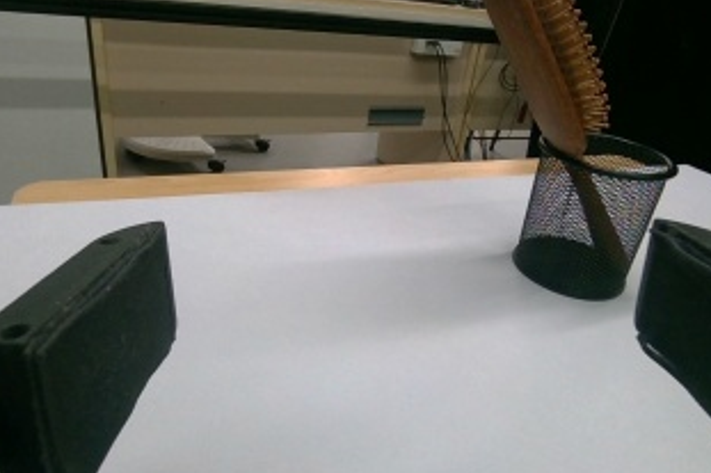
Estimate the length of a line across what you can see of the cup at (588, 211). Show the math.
Real span ≈ 12.5 cm
Endpoints: (561, 293), (613, 137)
Span in the image = √((613 − 561)² + (293 − 137)²) = 164 px
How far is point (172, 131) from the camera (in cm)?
142.2
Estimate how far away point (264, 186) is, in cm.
50.8
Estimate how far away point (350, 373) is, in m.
0.26
